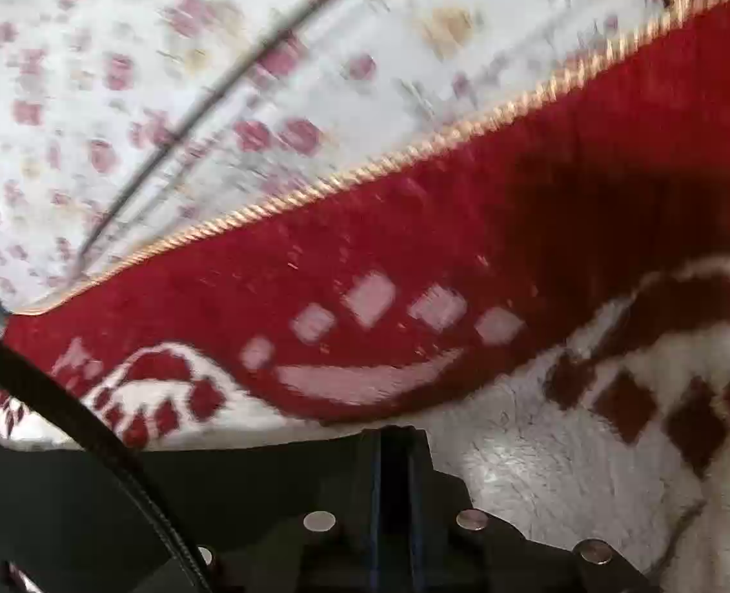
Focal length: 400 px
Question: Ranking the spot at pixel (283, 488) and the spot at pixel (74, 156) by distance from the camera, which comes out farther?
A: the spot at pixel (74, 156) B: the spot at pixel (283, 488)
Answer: A

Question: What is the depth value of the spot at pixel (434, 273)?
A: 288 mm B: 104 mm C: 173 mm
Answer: C

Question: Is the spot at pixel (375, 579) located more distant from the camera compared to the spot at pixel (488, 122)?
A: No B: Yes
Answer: A

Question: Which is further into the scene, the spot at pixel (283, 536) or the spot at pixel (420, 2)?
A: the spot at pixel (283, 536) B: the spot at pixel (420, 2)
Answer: B

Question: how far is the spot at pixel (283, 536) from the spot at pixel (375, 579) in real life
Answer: 21 mm

